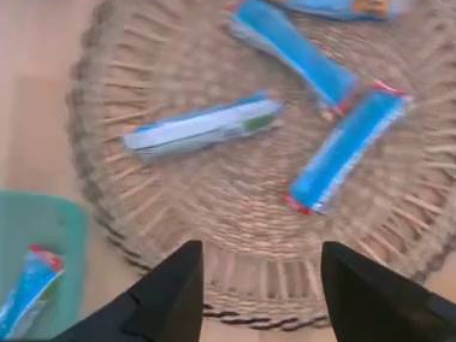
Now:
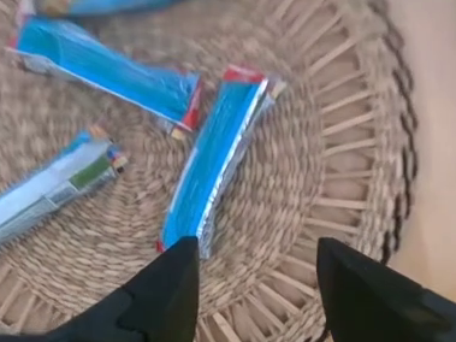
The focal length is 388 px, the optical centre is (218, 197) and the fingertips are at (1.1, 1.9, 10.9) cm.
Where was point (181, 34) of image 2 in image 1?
[347, 45]
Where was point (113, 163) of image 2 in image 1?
[273, 122]
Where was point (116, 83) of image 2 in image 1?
[301, 64]
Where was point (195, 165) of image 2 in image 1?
[338, 142]
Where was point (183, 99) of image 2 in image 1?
[343, 92]
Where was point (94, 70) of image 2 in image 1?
[289, 49]
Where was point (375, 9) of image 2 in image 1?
out of view
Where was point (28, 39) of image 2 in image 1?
[246, 10]
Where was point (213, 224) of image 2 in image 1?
[331, 191]
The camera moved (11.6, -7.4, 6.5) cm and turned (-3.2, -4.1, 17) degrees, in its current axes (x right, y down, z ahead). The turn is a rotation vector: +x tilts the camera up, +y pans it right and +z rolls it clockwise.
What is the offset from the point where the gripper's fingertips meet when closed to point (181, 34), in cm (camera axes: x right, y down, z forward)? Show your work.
In image 1: (347, 45)
Lens distortion: small
Without the rotation = (347, 45) rotated by (3.2, 4.1, -17) degrees = (326, -21)
Parallax in x = 326 - 181 = 145 px
Pixels from centre = 326 - 218 = 108 px
Depth = (focal length × move right - pixels from centre × move ahead) / parallax = (388 × 11.6 - 108 × 6.5) / 145 = (4500.8 - 702) / 145 = 3798.8 / 145 = 26.2 cm
Right of the camera = (x - centre x) × depth / focal length = (181 - 218) × 26.2 / 388 = -2.5 cm
Down from the camera = (y - centre y) × depth / focal length = (34 - 197) × 26.2 / 388 = -11.0 cm
Offset = (right, down, depth) - fingertips = (-2.5, -11.0, 26.2) - (1.1, 1.9, 10.9) = (-3.6, -12.9, 15.3) cm
Between the fingers? no
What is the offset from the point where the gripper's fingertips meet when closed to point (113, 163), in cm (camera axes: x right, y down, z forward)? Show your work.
In image 1: (273, 122)
Lens distortion: small
Without the rotation = (273, 122) rotated by (3.2, 4.1, -17) degrees = (274, 81)
Parallax in x = 274 - 113 = 161 px
Pixels from centre = 274 - 218 = 56 px
Depth = (focal length × move right - pixels from centre × move ahead) / parallax = (388 × 11.6 - 56 × 6.5) / 161 = (4500.8 - 364) / 161 = 4136.8 / 161 = 25.7 cm
Right of the camera = (x - centre x) × depth / focal length = (113 - 218) × 25.7 / 388 = -7.0 cm
Down from the camera = (y - centre y) × depth / focal length = (163 - 197) × 25.7 / 388 = -2.3 cm
Offset = (right, down, depth) - fingertips = (-7.0, -2.3, 25.7) - (1.1, 1.9, 10.9) = (-8.1, -4.2, 14.8) cm
Between the fingers? no
